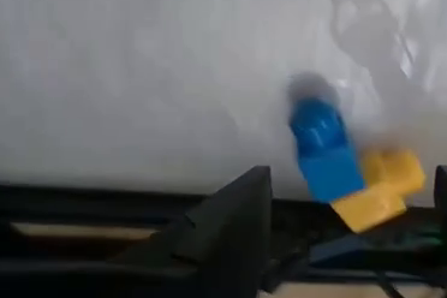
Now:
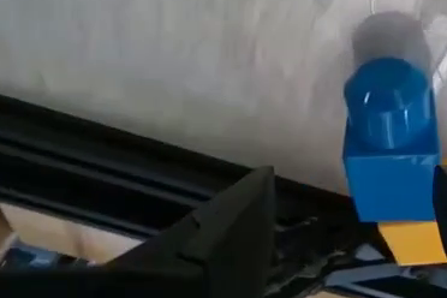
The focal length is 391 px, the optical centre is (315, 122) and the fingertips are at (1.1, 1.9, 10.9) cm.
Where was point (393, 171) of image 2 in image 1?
[331, 164]
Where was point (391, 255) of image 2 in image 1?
[347, 226]
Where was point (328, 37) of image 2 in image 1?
[272, 94]
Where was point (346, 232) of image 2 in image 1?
[318, 221]
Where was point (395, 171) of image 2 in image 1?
[333, 164]
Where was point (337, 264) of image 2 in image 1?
[316, 242]
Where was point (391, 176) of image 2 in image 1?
[331, 167]
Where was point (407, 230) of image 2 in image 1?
[354, 205]
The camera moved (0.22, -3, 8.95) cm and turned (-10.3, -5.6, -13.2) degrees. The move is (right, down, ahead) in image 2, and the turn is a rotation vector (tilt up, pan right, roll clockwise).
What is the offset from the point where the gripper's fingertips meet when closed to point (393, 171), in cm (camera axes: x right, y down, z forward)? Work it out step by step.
Same point in image 1: (331, 164)
Lens distortion: small
With the camera's turn undone = (331, 164) rotated by (10.3, 5.6, 13.2) degrees = (367, 101)
Disparity in y = 101 − 171 = -70 px
Pixels from centre = 101 − 122 = -21 px
Depth = (focal length × move down − pixels from centre × move ahead) ÷ disparity = (391 × (-3) − (-21) × 8.95) ÷ (-70) = (-1173 − (-187.95)) ÷ (-70) = -985.05 ÷ (-70) = 14.1 cm
Right of the camera = (x − centre x) × depth ÷ focal length = (393 − 315) × 14.1 ÷ 391 = 2.8 cm
Down from the camera = (y − centre y) × depth ÷ focal length = (171 − 122) × 14.1 ÷ 391 = 1.8 cm
Offset = (right, down, depth) − fingertips = (2.8, 1.8, 14.1) − (1.1, 1.9, 10.9) = (1.7, -0.1, 3.2) cm
If I closed now, would that point be between the fingertips? no
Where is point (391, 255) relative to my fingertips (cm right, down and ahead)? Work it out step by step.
Same point in image 1: (347, 226)
Lens distortion: small
With the camera's turn undone = (347, 226) rotated by (10.3, 5.6, 13.2) degrees = (368, 163)
Disparity in y = 163 − 255 = -92 px
Pixels from centre = 163 − 122 = 41 px
Depth = (focal length × move down − pixels from centre × move ahead) ÷ disparity = (391 × (-3) − 41 × 8.95) ÷ (-92) = (-1173 − 366.95) ÷ (-92) = -1539.95 ÷ (-92) = 16.7 cm
Right of the camera = (x − centre x) × depth ÷ focal length = (391 − 315) × 16.7 ÷ 391 = 3.2 cm
Down from the camera = (y − centre y) × depth ÷ focal length = (255 − 122) × 16.7 ÷ 391 = 5.7 cm
Offset = (right, down, depth) − fingertips = (3.2, 5.7, 16.7) − (1.1, 1.9, 10.9) = (2.1, 3.8, 5.8) cm
If I closed now, would that point be between the fingertips? no
